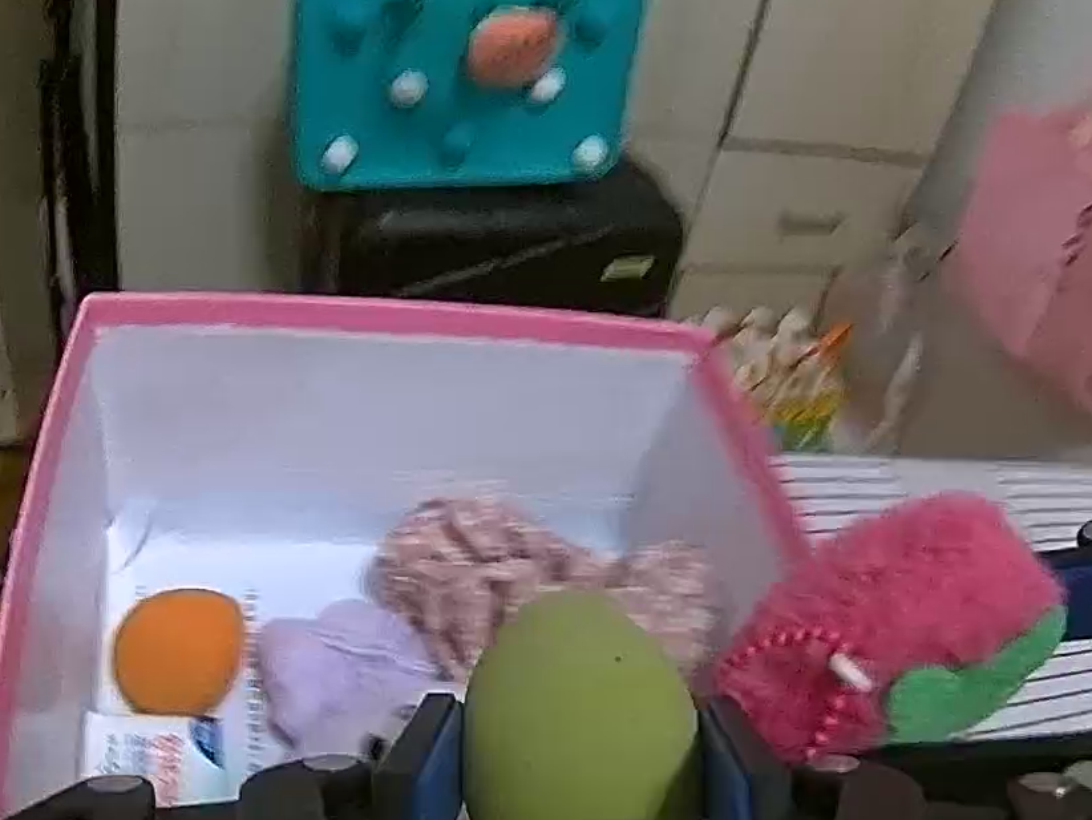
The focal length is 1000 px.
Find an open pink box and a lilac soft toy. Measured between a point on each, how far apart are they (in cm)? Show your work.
Open pink box: pixel (383, 314), depth ≈ 29.8 cm
Lilac soft toy: pixel (350, 666), depth ≈ 29.0 cm
Offset across the image ≈ 10.7 cm
Depth offset = 29.8 - 29.0 = 0.8 cm
Straight-line distance = √(offset across the image² + depth offset²) = √(10.7² + 0.8²) = 10.7 cm
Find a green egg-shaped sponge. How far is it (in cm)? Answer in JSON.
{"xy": [582, 739], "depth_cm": 13.9}
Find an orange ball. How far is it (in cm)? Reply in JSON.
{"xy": [180, 649], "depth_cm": 28.1}
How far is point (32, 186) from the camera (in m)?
1.066
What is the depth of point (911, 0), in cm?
106.0
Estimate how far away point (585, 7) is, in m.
0.758
